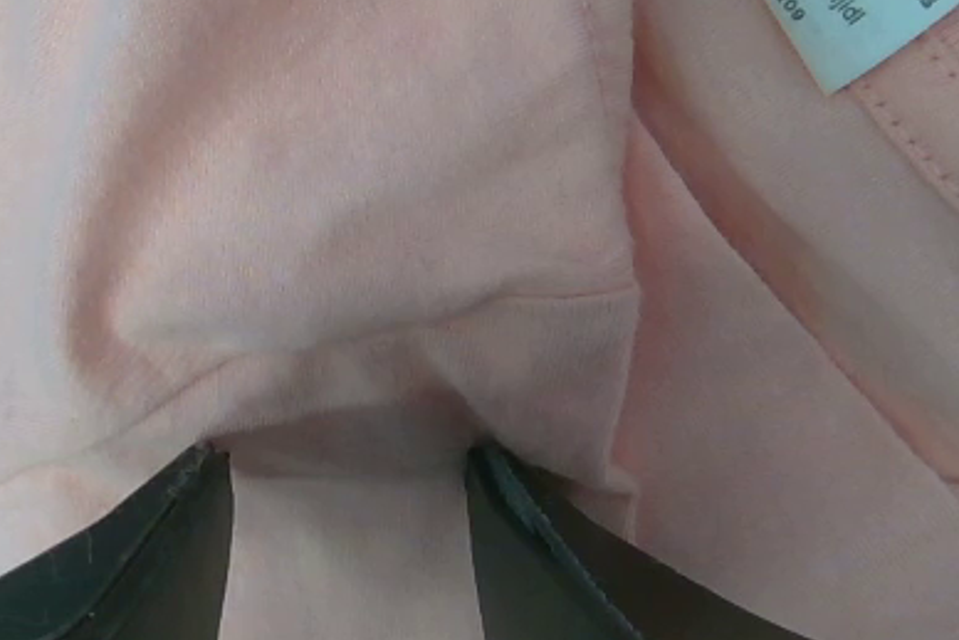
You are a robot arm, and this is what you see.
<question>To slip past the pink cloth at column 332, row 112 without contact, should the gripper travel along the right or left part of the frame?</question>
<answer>right</answer>
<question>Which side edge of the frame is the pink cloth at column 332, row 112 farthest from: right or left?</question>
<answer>right</answer>
